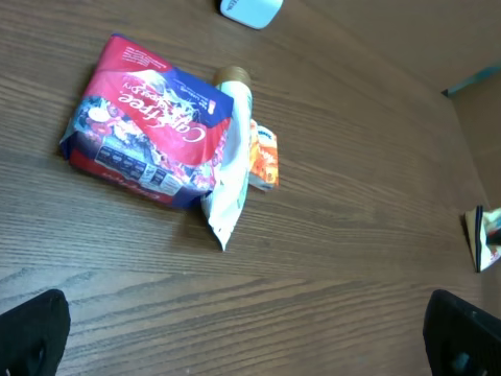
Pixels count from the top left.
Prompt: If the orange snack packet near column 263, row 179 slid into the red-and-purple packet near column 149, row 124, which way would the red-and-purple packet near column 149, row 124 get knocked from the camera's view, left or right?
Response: left

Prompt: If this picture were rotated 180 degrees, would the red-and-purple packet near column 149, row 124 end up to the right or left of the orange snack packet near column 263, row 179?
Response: right

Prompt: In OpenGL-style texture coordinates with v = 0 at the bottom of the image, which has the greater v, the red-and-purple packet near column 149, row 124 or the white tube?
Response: the red-and-purple packet

